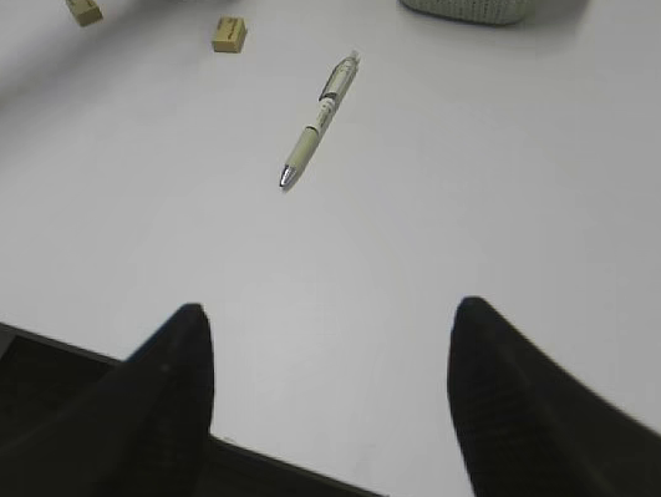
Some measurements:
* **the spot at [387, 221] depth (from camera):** 397 millimetres
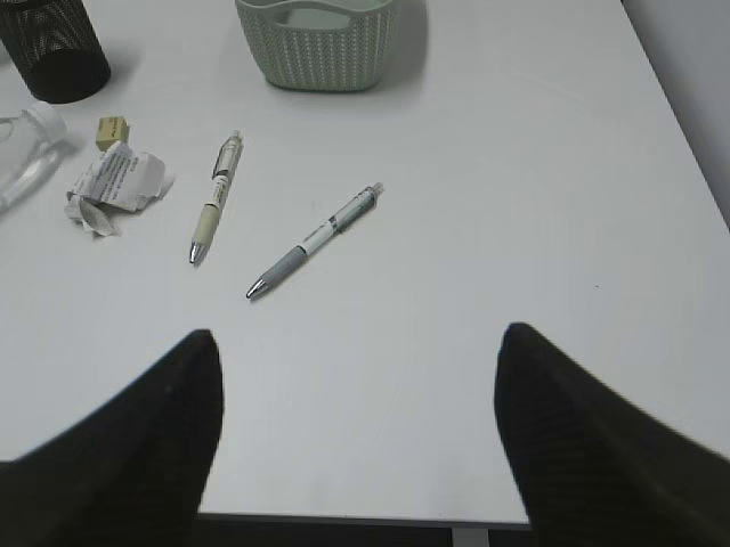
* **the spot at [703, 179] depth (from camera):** 456 millimetres
